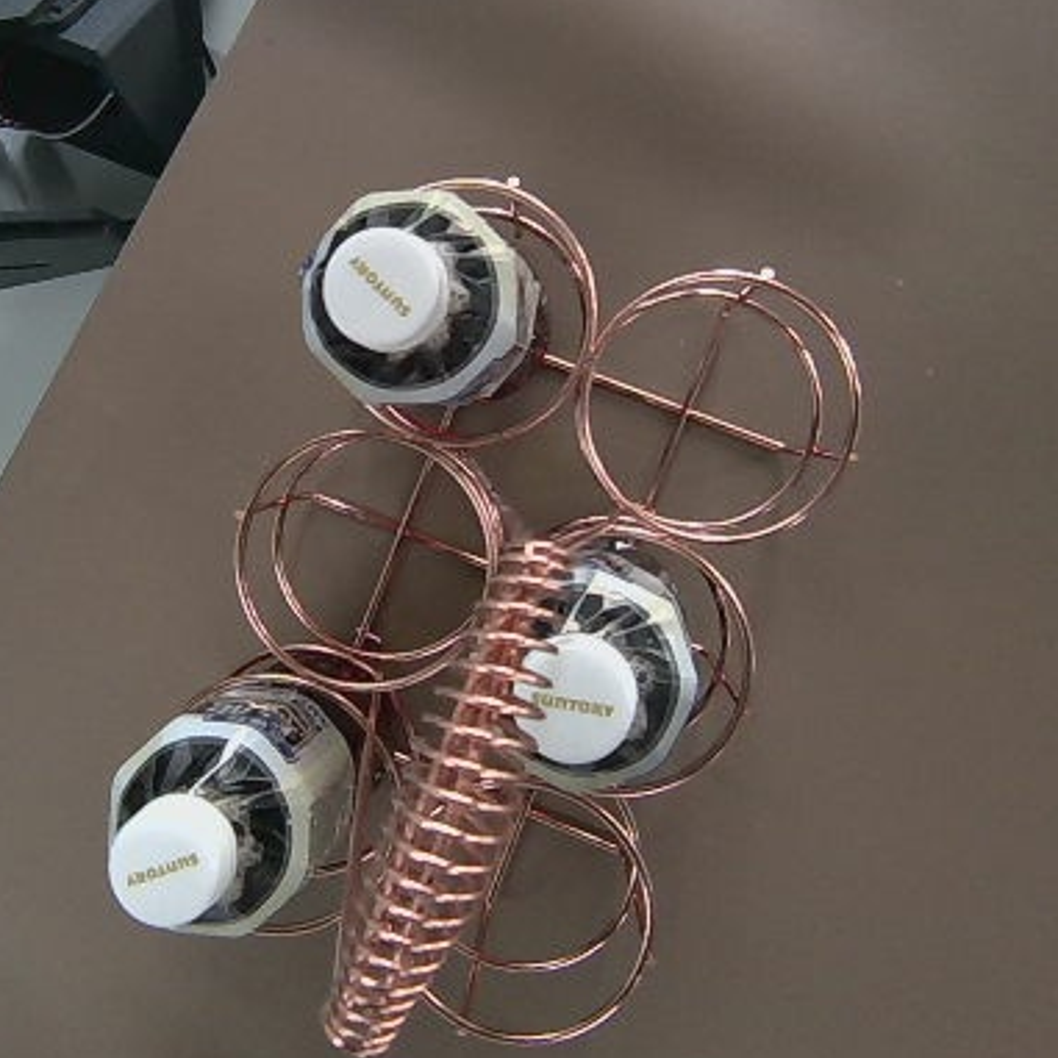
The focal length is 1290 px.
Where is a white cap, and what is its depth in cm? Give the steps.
Pixel: (176, 851)
Edge pixels: (125, 908), (219, 814)
Span in pixels = √((219 - 125)² + (908 - 814)²) = 133 px
Physical span ≈ 3.2 cm
Distance from the camera = focal length × physical span / span in pixels = 1290 × 3.2 / 133 = 31.0 cm
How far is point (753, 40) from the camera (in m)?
0.516
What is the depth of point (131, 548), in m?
0.550
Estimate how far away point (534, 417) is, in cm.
52.7
